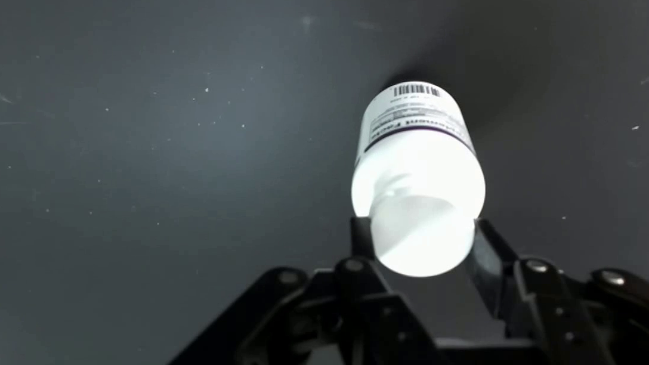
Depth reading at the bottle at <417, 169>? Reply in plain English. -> That's 0.161 m.
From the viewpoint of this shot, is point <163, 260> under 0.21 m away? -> No
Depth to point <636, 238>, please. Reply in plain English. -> I'd estimate 0.278 m.
